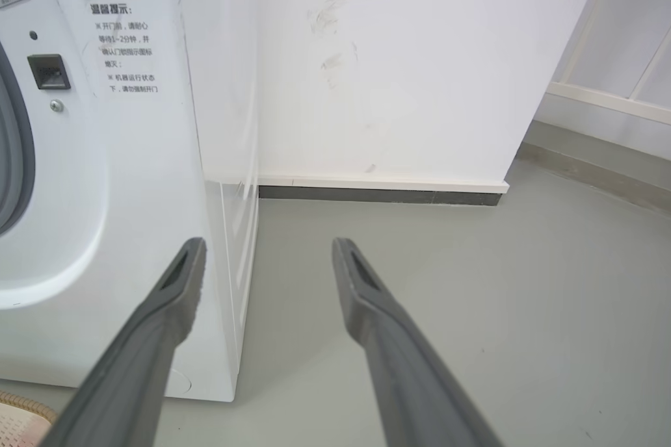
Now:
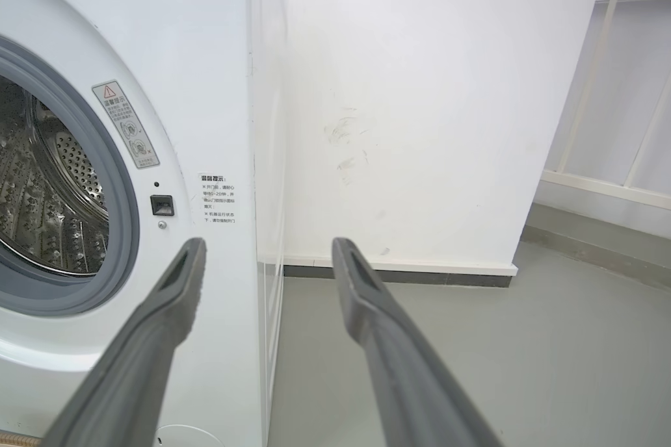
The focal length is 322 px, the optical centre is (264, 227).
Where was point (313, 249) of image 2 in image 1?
[292, 167]
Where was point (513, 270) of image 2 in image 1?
[504, 187]
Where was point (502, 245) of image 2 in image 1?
[496, 162]
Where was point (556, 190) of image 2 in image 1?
[556, 104]
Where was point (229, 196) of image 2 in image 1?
[143, 43]
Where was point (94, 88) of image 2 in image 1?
out of view
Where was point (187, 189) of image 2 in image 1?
[74, 34]
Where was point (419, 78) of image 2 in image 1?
out of view
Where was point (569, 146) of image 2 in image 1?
[578, 51]
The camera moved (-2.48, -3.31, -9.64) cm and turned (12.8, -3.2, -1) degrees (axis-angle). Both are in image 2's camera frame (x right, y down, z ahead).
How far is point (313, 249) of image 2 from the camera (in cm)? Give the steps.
Same point in image 1: (292, 167)
Lens distortion: small
Without the rotation = (292, 167) rotated by (-12.8, 3.2, 1) degrees = (310, 240)
Parallax in y = 240 - 249 = -9 px, too small to triangulate
Estimated depth ≈ 100.9 cm
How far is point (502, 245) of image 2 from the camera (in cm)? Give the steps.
Same point in image 1: (496, 162)
Lens distortion: small
Without the rotation = (496, 162) rotated by (-12.8, 3.2, 1) degrees = (520, 238)
Parallax in x = 520 - 502 = 18 px
Pixels from centre = 520 - 264 = 256 px
Depth = (focal length * move right - pixels from centre * move ahead) / parallax = (322 * (-2.48) - 256 * (-9.64)) / 18 = (-798.56 - (-2467.84)) / 18 = 1669.28 / 18 = 92.7 cm
